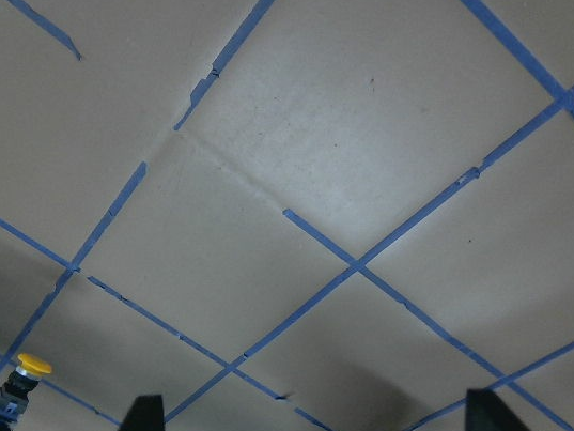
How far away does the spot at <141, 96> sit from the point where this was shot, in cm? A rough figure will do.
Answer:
46 cm.
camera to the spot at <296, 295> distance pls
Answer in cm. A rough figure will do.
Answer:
57 cm.
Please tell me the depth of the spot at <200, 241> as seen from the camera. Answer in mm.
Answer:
547 mm.
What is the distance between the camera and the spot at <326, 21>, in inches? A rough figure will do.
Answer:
16 in.
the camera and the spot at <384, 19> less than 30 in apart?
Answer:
Yes.
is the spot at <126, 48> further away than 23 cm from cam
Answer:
Yes.
